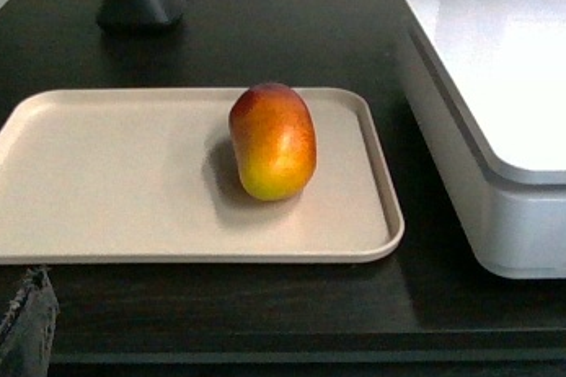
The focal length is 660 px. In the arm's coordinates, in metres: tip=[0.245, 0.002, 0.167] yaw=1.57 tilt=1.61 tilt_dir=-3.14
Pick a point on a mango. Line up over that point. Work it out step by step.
Mango: pixel (274, 141)
Where the gripper would land: below the image
Offset right in the image ≈ 0.006 m
Offset up in the image ≈ 0.309 m
Image right, in the arm's axes = (cos(yaw), sin(yaw)) = (cos(1.57), sin(1.57)) = (0.001, 1.000)
Image up, in the arm's axes = (-sin(yaw), cos(yaw)) = (-1.000, 0.001)
Move = offset right × image right + offset up × image up = 0.006 × (0.001, 1.000) + 0.309 × (-1.000, 0.001) = (-0.309, 0.006) m
Goal = tip + move = (0.245, 0.002) + (-0.309, 0.006) = (-0.064, 0.008) m
Distance to move = √((-0.309)² + 0.006²) = 0.309 m
Lined up before the move (within 0.02 m)? 0.309 ≥ 0.02, so no
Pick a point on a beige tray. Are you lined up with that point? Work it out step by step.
Beige tray: pixel (97, 190)
Where the gripper would land: below the image
Offset right in the image ≈ -0.122 m
Offset up in the image ≈ 0.324 m
Image right, in the arm's axes = (cos(yaw), sin(yaw)) = (cos(1.57), sin(1.57)) = (0.001, 1.000)
Image up, in the arm's axes = (-sin(yaw), cos(yaw)) = (-1.000, 0.001)
Move = offset right × image right + offset up × image up = -0.122 × (0.001, 1.000) + 0.324 × (-1.000, 0.001) = (-0.324, -0.122) m
Goal = tip + move = (0.245, 0.002) + (-0.324, -0.122) = (-0.079, -0.120) m
Distance to move = √((-0.324)² + (-0.122)²) = 0.346 m
Lined up (within 0.02 m)? 0.346 ≥ 0.02, so no
